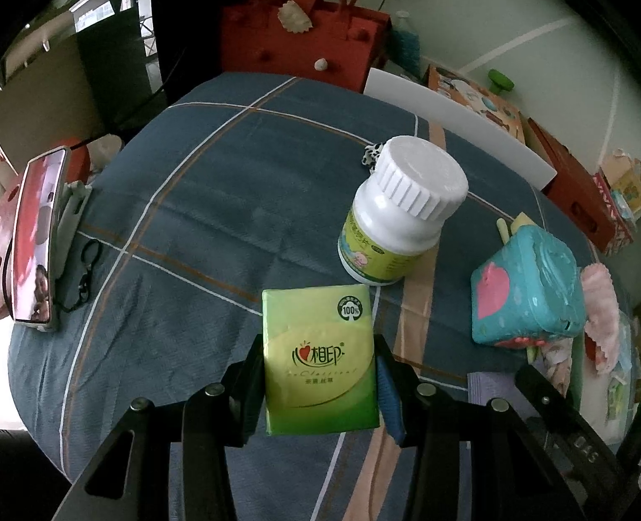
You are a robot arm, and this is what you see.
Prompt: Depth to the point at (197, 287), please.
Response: 16.7 cm.

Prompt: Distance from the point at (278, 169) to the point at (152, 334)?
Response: 17.4 cm.

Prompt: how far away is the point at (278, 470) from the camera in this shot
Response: 12.1 cm.

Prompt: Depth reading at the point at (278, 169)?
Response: 22.5 cm.

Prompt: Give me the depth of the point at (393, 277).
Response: 17.2 cm.

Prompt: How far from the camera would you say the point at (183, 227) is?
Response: 18.4 cm.

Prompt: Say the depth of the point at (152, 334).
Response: 14.5 cm.

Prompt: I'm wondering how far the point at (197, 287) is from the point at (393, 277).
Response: 13.6 cm.

